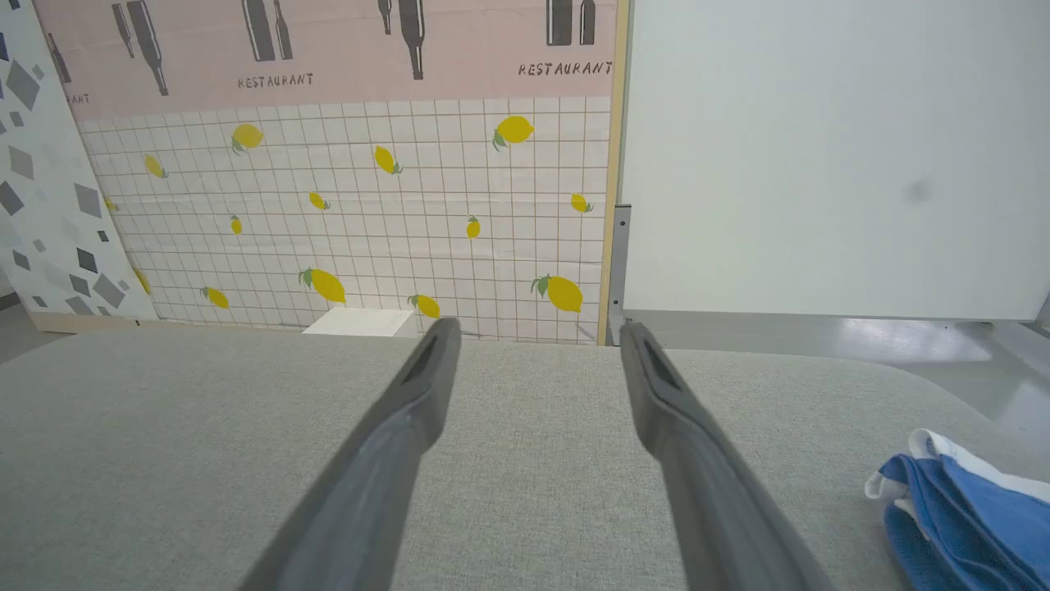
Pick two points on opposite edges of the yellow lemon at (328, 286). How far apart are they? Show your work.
Actual size: about 12.0 cm
Endpoints: (304, 271), (344, 297)
Size in the image = sqrt((344 - 304)^2 + (297 - 271)^2) = 48 px
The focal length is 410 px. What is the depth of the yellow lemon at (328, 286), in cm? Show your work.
Depth = focal length * actual size / size in the image = 410 * 12.0 / 48 = 102.5 cm
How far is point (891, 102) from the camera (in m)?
0.84
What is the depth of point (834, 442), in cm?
30.2
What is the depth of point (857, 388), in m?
0.37
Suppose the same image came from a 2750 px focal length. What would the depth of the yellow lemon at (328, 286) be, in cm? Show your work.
Depth = focal length * actual size / size in the image = 2750 * 12.0 / 48 = 687.5 cm
